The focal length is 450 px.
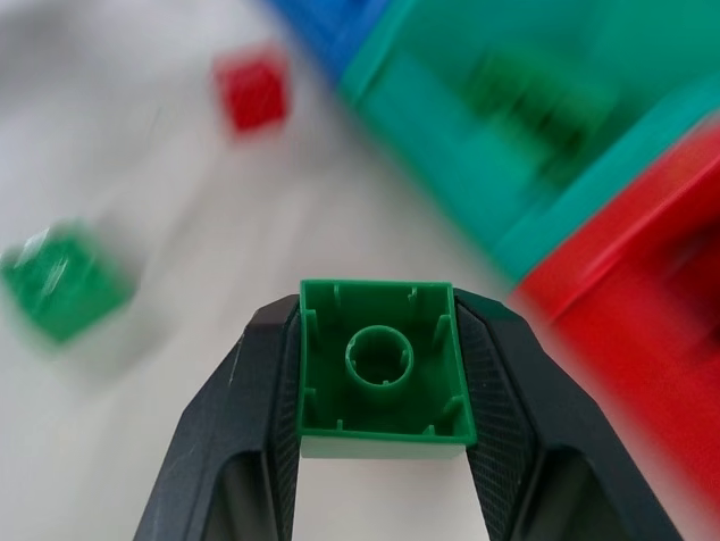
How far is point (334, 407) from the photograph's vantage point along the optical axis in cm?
8.6

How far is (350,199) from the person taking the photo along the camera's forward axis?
0.20 meters

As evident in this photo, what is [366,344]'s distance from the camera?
92 mm

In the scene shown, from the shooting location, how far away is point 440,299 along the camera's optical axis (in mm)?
92

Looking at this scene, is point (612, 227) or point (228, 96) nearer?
point (612, 227)

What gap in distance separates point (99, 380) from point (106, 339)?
0.051 feet

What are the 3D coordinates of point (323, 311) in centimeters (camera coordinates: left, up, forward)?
(0.8, -0.9, 9.5)

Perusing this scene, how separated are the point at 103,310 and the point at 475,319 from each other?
0.14 m

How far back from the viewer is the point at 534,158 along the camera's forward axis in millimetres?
172

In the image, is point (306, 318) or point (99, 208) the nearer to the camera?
point (306, 318)

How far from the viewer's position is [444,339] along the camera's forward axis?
8.9 centimetres

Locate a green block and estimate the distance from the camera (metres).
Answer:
[381, 365], 0.096 metres

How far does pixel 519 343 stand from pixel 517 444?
0.67 inches

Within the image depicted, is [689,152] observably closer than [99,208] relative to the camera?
Yes

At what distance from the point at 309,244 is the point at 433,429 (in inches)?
4.77

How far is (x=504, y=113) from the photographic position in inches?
8.30

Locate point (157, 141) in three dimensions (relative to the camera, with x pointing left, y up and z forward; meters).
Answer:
(0.100, 0.064, 0.218)

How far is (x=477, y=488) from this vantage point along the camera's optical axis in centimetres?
7.7
